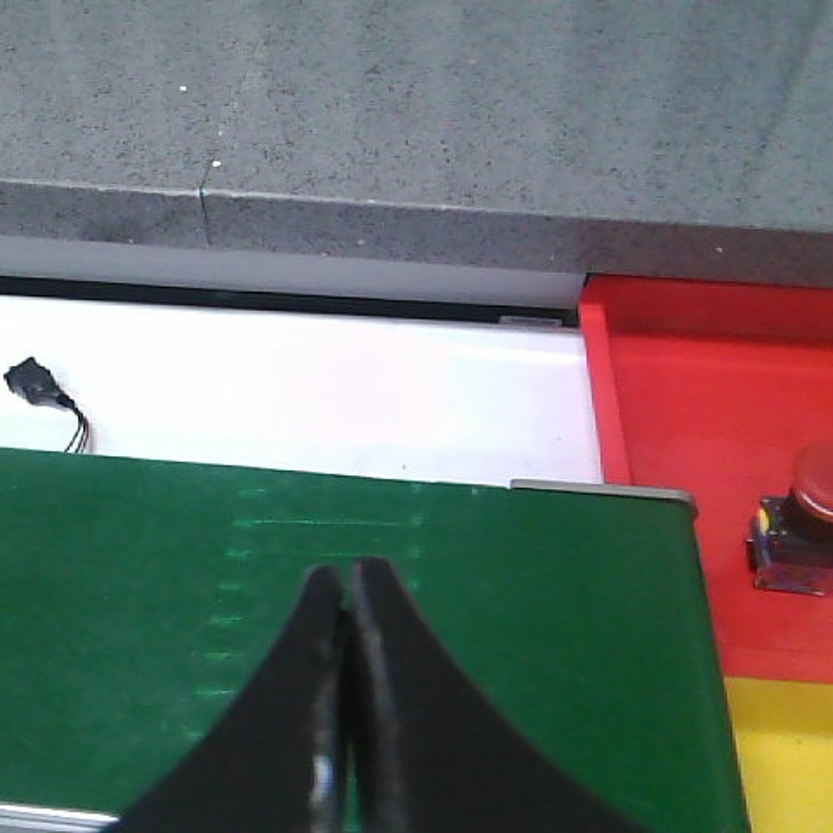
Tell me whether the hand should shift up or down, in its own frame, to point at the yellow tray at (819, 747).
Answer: Down.
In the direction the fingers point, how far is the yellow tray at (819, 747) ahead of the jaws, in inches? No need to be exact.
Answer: Around 7 in.
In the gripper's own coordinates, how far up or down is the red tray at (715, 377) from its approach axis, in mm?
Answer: Down: 92 mm.
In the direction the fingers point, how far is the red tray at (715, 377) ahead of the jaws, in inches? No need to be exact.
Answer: Around 14 in.
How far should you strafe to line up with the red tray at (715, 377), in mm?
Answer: Right: 215 mm.
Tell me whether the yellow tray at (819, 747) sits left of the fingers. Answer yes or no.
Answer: No.
